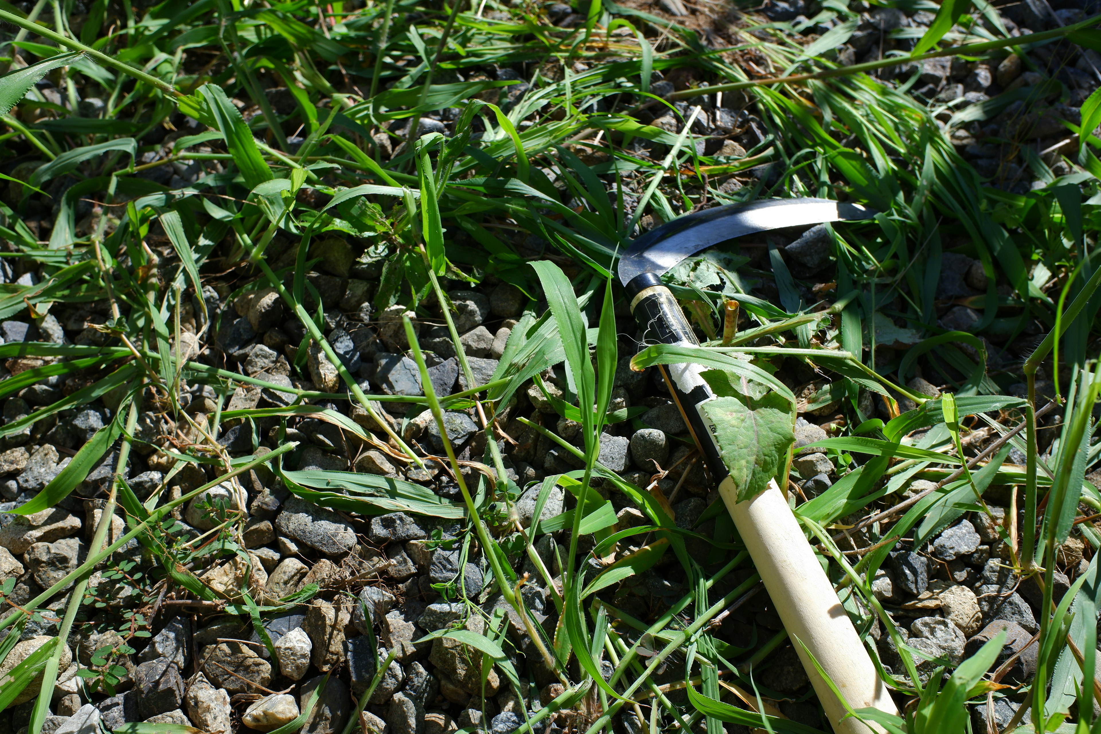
Depth of the curved metal blade at 727,227 from the viewer in m?
Answer: 0.492 m
How far away does the point at 1045,144 sit from the point where this was shot in m?
Answer: 0.578 m
Ranking the point at 185,320 and the black handle grip at 677,376 by distance from the camera, which comes out farther?
Answer: the point at 185,320
quick check: the point at 62,320 or the broad green leaf at 369,493 closer to cam?
Answer: the broad green leaf at 369,493
Give me the direct distance from the broad green leaf at 369,493 to the black handle grip at 677,376. Report lengths in m.
Answer: 0.164 m
